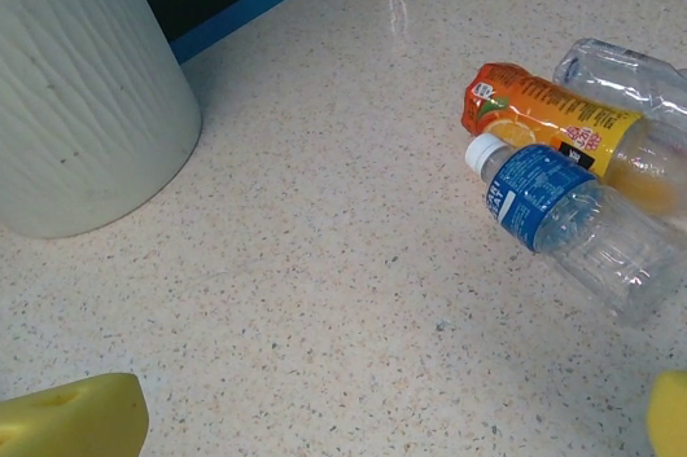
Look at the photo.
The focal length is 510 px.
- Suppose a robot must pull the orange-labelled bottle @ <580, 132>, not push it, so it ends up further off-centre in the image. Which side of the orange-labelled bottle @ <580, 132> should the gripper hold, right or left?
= right
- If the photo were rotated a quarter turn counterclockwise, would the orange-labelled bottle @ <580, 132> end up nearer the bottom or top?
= top
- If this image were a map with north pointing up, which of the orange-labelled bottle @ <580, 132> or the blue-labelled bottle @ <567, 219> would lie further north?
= the orange-labelled bottle
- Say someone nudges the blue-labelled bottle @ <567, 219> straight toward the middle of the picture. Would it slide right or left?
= left
